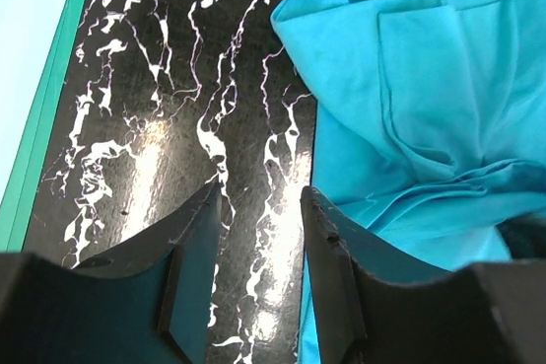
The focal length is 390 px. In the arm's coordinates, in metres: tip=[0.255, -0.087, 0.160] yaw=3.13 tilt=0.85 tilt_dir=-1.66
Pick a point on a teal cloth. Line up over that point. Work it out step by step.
Teal cloth: pixel (441, 73)
Where the gripper would land: (246, 167)
Error right in the image ≈ 0.146 m
Error up in the image ≈ 0.074 m
Image right, in the arm's axes = (cos(yaw), sin(yaw)) = (cos(3.13), sin(3.13)) = (-1.000, 0.012)
Image up, in the arm's axes = (-sin(yaw), cos(yaw)) = (-0.012, -1.000)
Move = error right * image right + error up * image up = 0.146 * (-1.000, 0.012) + 0.074 * (-0.012, -1.000) = (-0.147, -0.072) m
Target = tip + move = (0.255, -0.087) + (-0.147, -0.072) = (0.108, -0.159) m
Length of the move = sqrt((-0.147)^2 + (-0.072)^2) = 0.164 m
Lined up before the move (within 0.02 m)? 0.164 >= 0.02, so no
